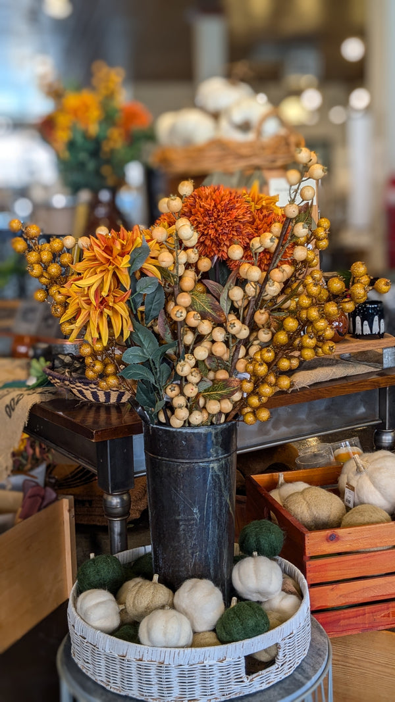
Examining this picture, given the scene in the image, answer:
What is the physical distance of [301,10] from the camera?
7090 mm

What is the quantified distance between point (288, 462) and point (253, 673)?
0.83 m

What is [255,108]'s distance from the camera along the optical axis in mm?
2910

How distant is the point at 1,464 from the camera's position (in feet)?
5.11

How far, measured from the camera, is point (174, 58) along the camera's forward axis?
9438mm

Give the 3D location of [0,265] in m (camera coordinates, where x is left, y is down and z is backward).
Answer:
(1.03, -0.45, -3.86)

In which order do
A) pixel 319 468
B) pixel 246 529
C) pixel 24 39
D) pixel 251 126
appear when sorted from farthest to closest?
1. pixel 24 39
2. pixel 251 126
3. pixel 319 468
4. pixel 246 529

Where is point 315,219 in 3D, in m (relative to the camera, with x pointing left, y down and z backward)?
(-0.22, -0.25, -1.38)

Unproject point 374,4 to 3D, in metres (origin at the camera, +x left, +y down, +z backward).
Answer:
(-1.66, -3.26, -6.94)

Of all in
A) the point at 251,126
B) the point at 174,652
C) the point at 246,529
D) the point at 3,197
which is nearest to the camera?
the point at 174,652

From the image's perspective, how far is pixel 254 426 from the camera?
4.50ft

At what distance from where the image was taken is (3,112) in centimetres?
1280

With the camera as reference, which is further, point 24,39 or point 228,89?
point 24,39

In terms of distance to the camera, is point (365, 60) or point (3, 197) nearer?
point (365, 60)

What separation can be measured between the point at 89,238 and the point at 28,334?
141cm

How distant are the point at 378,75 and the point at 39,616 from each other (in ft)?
23.3

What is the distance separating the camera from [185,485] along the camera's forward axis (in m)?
0.89

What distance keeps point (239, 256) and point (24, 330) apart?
1656mm

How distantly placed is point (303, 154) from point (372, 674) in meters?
0.71

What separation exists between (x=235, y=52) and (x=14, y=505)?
8.33 metres

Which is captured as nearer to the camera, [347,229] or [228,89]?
[228,89]

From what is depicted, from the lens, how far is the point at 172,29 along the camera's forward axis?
790 cm

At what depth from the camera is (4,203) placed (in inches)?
467
